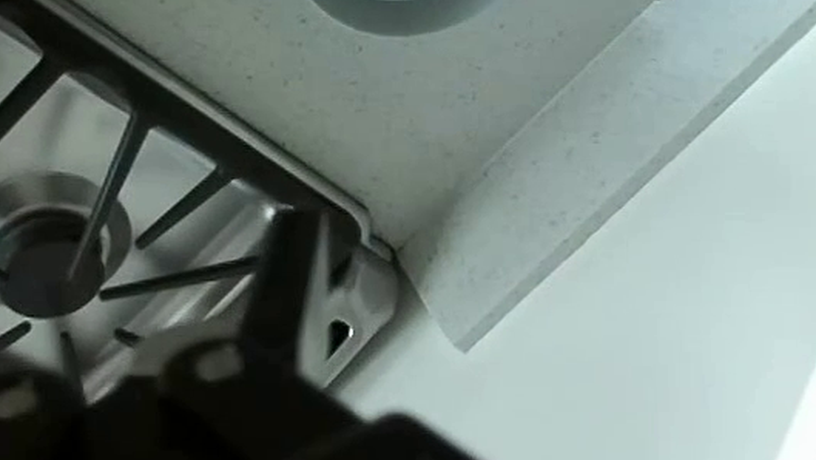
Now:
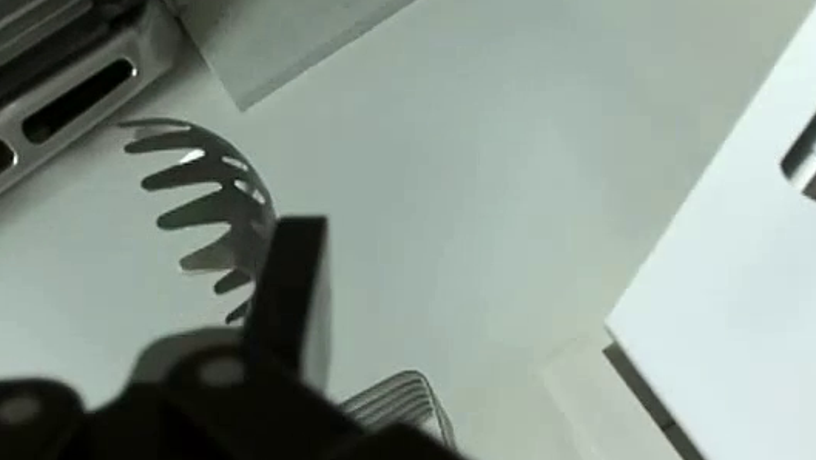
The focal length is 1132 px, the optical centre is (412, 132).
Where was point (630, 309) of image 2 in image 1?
out of view
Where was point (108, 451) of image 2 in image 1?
on the gripper
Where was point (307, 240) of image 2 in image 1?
on the gripper
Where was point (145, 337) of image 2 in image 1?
out of view
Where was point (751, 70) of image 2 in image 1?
out of view
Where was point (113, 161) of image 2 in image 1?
hidden
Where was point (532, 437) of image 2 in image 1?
out of view
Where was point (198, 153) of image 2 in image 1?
out of view
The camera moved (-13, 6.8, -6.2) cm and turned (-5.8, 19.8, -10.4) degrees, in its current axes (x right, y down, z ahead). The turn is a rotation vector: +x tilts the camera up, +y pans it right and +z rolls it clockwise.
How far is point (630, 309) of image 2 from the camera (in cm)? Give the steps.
Same point in image 1: out of view, so can't triangulate
Depth ≈ 34.9 cm
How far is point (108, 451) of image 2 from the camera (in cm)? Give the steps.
Same point in image 1: it moves with the camera, so can't triangulate
Depth ≈ 11.1 cm
